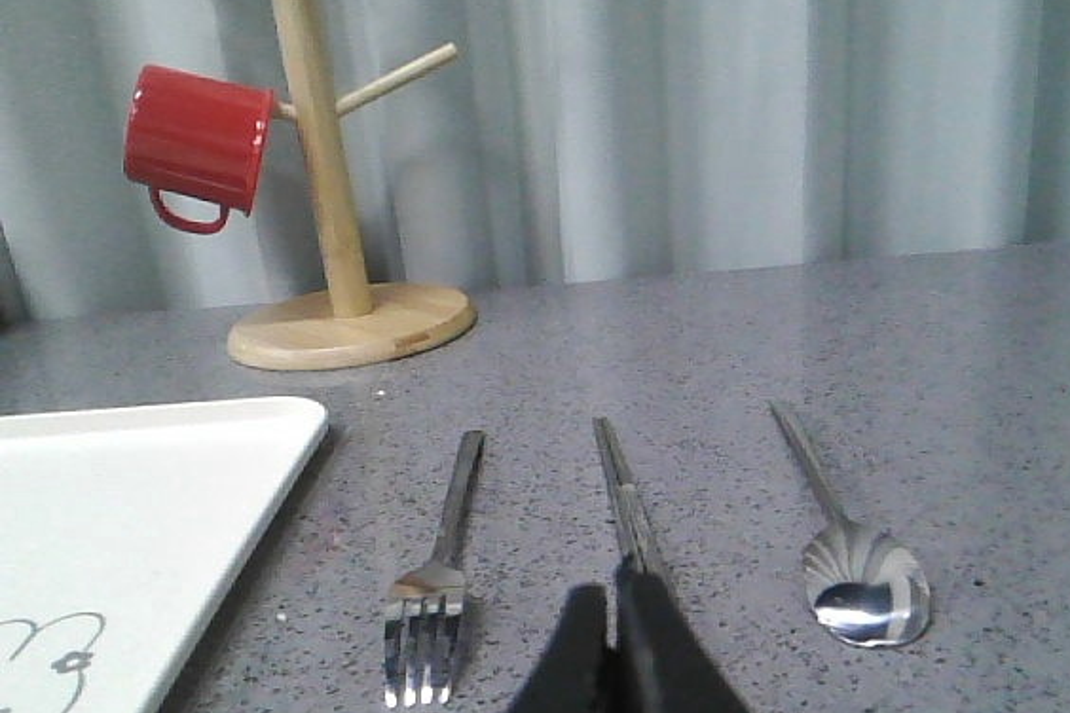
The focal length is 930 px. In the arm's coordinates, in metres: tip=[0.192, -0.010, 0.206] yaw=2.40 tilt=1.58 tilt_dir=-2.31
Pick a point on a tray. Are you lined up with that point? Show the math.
Tray: pixel (112, 511)
Spot straight below the gripper: below the picture
Error right in the picture ≈ -0.213 m
Error up in the picture ≈ 0.243 m
Picture right, in the arm's axes = (cos(yaw), sin(yaw)) = (cos(2.40), sin(2.40)) = (-0.737, 0.675)
Picture up, in the arm's axes = (-sin(yaw), cos(yaw)) = (-0.675, -0.737)
Move = error right × picture right + error up × picture up = -0.213 × (-0.737, 0.675) + 0.243 × (-0.675, -0.737) = (-0.007, -0.323) m
Goal = tip + move = (0.192, -0.010) + (-0.007, -0.323) = (0.185, -0.333) m
Distance to move = √((-0.007)² + (-0.323)²) = 0.323 m
Lined up (within 0.02 m)? 0.323 ≥ 0.02, so no
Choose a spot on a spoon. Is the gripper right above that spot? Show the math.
Spoon: pixel (858, 577)
Spot straight below the gripper: below the picture
Error right in the picture ≈ 0.069 m
Error up in the picture ≈ 0.165 m
Picture right, in the arm's axes = (cos(yaw), sin(yaw)) = (cos(2.40), sin(2.40)) = (-0.737, 0.675)
Picture up, in the arm's axes = (-sin(yaw), cos(yaw)) = (-0.675, -0.737)
Move = error right × picture right + error up × picture up = 0.069 × (-0.737, 0.675) + 0.165 × (-0.675, -0.737) = (-0.162, -0.075) m
Goal = tip + move = (0.192, -0.010) + (-0.162, -0.075) = (0.030, -0.085) m
Distance to move = √((-0.162)² + (-0.075)²) = 0.179 m
Lined up (within 0.02 m)? 0.179 ≥ 0.02, so no
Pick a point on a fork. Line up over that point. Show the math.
Fork: pixel (431, 598)
Spot straight below the gripper: below the picture
Error right in the picture ≈ -0.066 m
Error up in the picture ≈ 0.154 m
Picture right, in the arm's axes = (cos(yaw), sin(yaw)) = (cos(2.40), sin(2.40)) = (-0.737, 0.675)
Picture up, in the arm's axes = (-sin(yaw), cos(yaw)) = (-0.675, -0.737)
Move = error right × picture right + error up × picture up = -0.066 × (-0.737, 0.675) + 0.154 × (-0.675, -0.737) = (-0.055, -0.158) m
Goal = tip + move = (0.192, -0.010) + (-0.055, -0.158) = (0.137, -0.168) m
Distance to move = √((-0.055)² + (-0.158)²) = 0.167 m
Already lined up (within 0.02 m)? 0.167 ≥ 0.02, so no
